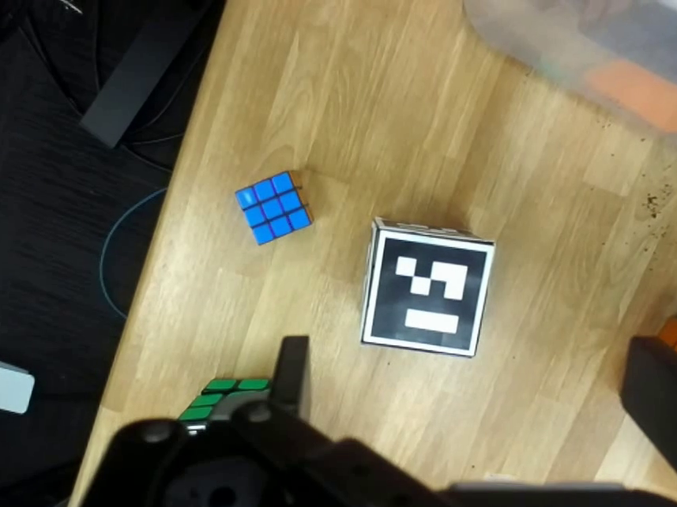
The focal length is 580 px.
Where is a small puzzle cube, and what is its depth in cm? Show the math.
Location: (272, 204)
Edges: (245, 219), (301, 196)
Span in the image = sqrt((301 - 245)^2 + (219 - 196)^2) = 61 px
Actual span: about 3.0 cm
Distance from the camera = focal length * actual span / span in the image = 580 * 3.0 / 61 = 28.5 cm
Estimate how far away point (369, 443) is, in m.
0.345
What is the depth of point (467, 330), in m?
0.262
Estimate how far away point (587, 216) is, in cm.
31.7
